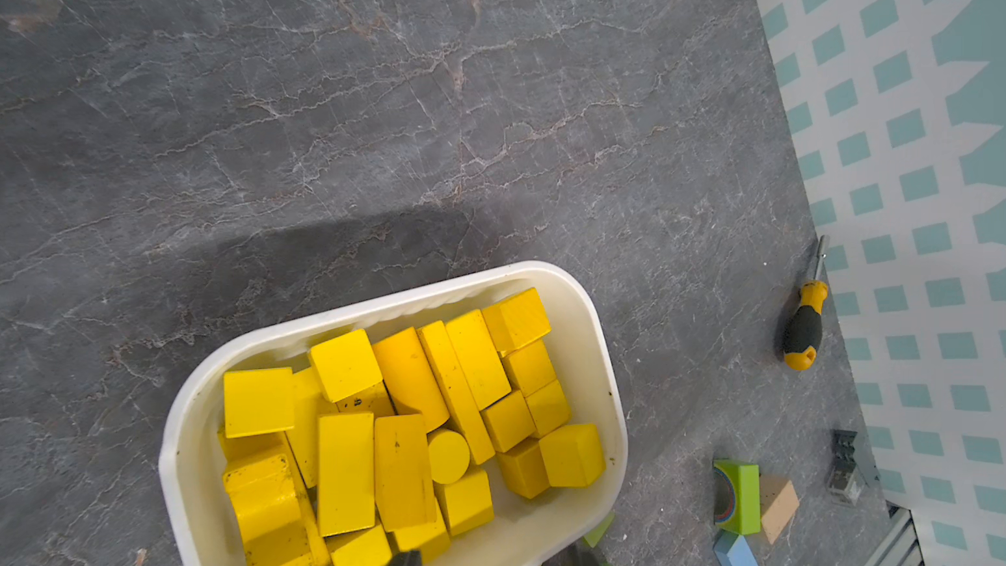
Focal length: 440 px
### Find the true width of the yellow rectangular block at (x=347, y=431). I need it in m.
0.029

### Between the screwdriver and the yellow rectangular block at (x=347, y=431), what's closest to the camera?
yellow rectangular block

